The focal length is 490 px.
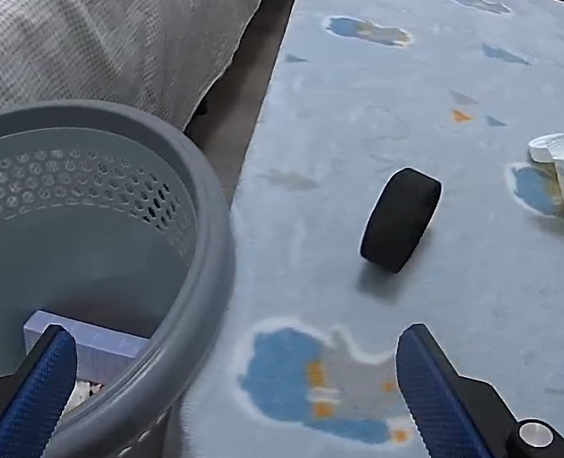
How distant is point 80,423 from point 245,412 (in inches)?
2.68

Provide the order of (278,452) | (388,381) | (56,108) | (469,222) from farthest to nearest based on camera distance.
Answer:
1. (56,108)
2. (469,222)
3. (388,381)
4. (278,452)

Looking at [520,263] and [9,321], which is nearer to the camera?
[520,263]

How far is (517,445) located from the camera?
0.072 m

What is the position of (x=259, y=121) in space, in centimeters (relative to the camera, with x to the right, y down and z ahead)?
(-1.5, -7.4, 32.8)

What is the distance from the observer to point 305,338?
0.218 metres

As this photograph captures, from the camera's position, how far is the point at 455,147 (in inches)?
12.71

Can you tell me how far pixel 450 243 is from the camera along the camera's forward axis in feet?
0.865

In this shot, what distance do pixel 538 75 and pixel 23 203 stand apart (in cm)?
48.3

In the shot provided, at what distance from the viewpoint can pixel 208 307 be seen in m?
0.206

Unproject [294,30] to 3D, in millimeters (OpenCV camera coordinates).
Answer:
(14, -185, 426)

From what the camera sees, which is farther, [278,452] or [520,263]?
[520,263]

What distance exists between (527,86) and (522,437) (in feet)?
1.332

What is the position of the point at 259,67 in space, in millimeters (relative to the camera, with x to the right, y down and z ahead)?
(-54, -411, 1190)

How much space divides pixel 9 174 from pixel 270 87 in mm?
214

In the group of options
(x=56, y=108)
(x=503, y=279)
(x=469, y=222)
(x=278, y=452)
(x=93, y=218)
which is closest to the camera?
(x=278, y=452)

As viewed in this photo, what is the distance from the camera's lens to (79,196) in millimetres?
355

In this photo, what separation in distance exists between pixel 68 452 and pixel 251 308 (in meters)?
0.107

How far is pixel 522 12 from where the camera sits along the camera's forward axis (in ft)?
1.739

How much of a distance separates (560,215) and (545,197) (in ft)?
0.056

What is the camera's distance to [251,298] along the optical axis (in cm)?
23.1

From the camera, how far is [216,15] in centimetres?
84.7
